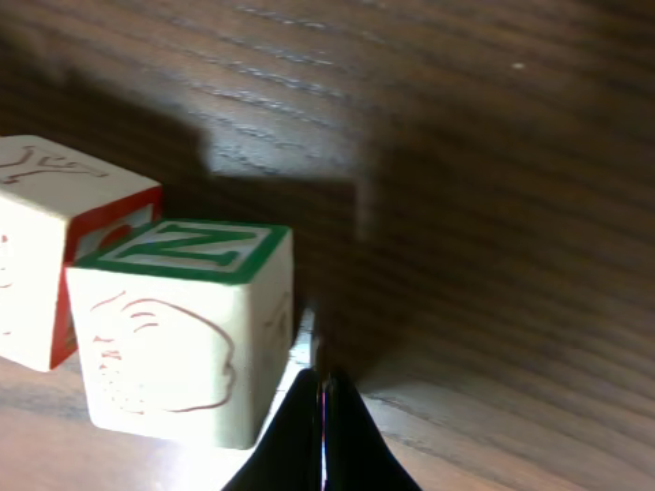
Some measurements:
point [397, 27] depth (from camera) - 0.07 metres
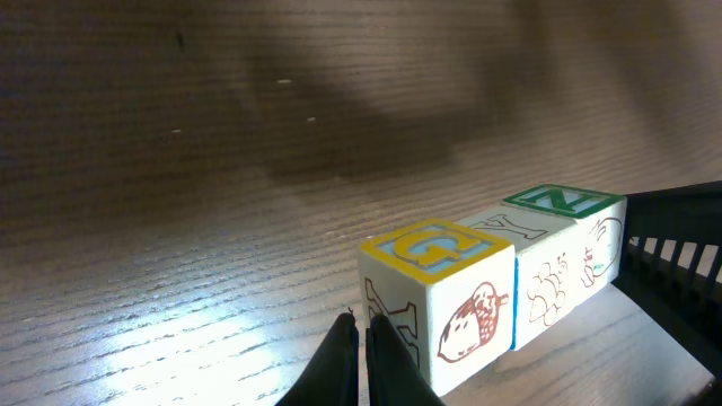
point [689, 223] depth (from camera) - 0.11 metres
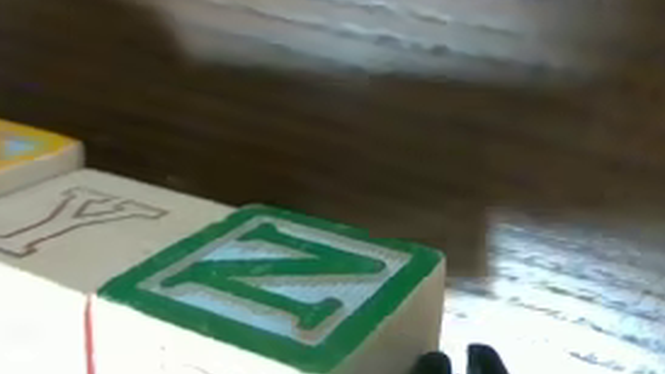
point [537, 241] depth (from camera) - 0.11 metres
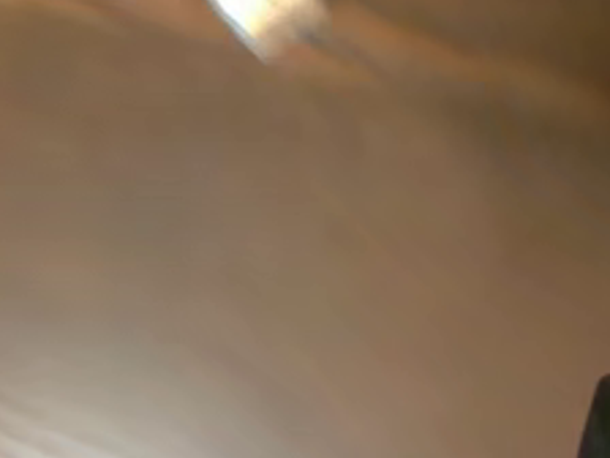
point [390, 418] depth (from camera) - 0.31 metres
